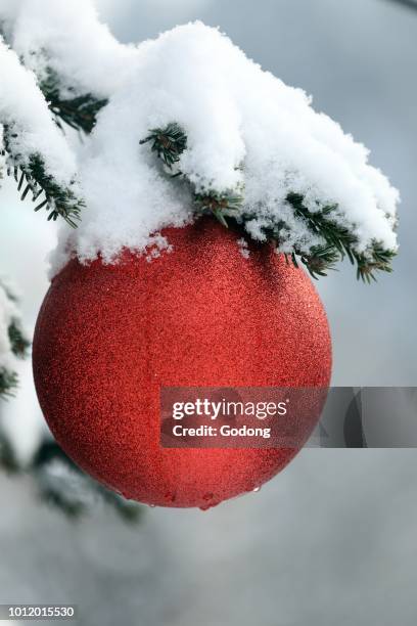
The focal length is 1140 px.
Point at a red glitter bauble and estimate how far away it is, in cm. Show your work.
Pixel: (174, 349)
Endpoints: (53, 431), (307, 277)
Apparent span = sqrt((307 - 53)**2 + (431 - 277)**2) = 297 px
Actual span ~ 9.9 cm
Depth = focal length * actual span / apparent span = 1140 * 9.9 / 297 = 38.0 cm
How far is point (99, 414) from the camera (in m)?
0.379
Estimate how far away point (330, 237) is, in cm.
38.2
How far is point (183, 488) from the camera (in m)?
0.388
